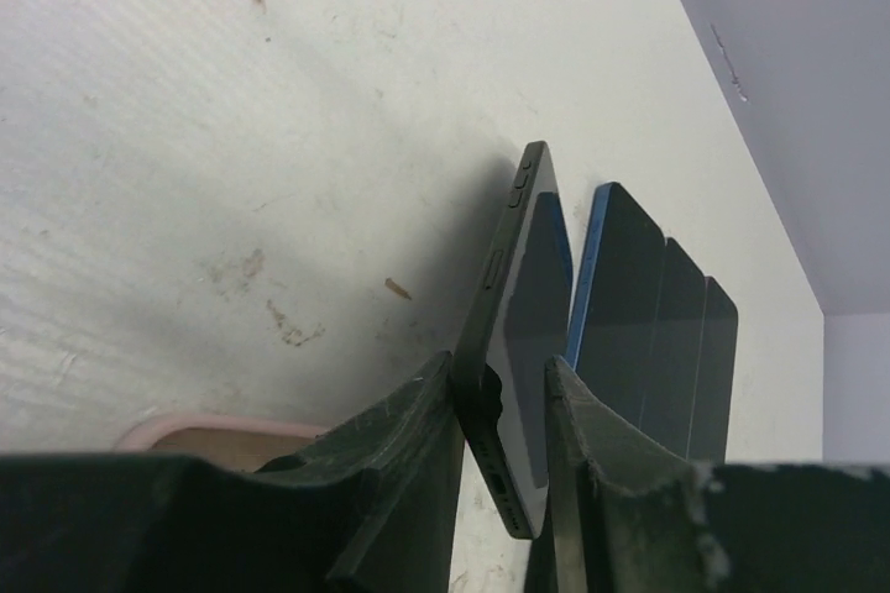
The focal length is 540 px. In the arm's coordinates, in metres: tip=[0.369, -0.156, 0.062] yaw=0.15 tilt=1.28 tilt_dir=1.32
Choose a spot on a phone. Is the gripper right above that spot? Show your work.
Phone: pixel (513, 334)
Spot straight below the gripper: (501, 363)
Offset right in the image: about 0.006 m
Offset up in the image: about 0.009 m
Image right, in the arm's axes = (cos(yaw), sin(yaw)) = (cos(0.15), sin(0.15)) = (0.989, 0.149)
Image up, in the arm's axes = (-sin(yaw), cos(yaw)) = (-0.149, 0.989)
Move = offset right * image right + offset up * image up = 0.006 * (0.989, 0.149) + 0.009 * (-0.149, 0.989) = (0.005, 0.010) m
Target = tip + move = (0.369, -0.156) + (0.005, 0.010) = (0.374, -0.146) m
Distance to move = sqrt(0.005^2 + 0.010^2) = 0.011 m
Lined up (within 0.02 m)? 0.011 < 0.02, so yes
